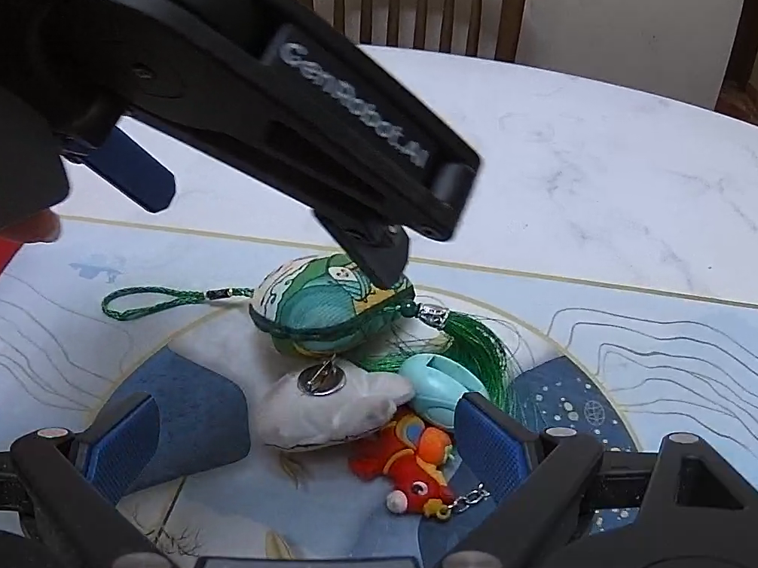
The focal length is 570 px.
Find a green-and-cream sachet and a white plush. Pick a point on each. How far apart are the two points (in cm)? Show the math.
Green-and-cream sachet: pixel (336, 315), depth ≈ 19.9 cm
White plush: pixel (328, 405), depth ≈ 19.2 cm
Offset across the image ≈ 3.1 cm
Depth offset = 19.9 − 19.2 = 0.7 cm
Straight-line distance = √(offset across the image² + depth offset²) = √(3.1² + 0.7²) = 3.2 cm
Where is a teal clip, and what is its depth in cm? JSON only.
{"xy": [434, 386], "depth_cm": 20.2}
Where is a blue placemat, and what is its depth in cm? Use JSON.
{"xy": [728, 390], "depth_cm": 21.7}
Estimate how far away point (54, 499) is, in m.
0.07
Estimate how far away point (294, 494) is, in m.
0.20
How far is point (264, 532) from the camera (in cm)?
18.9
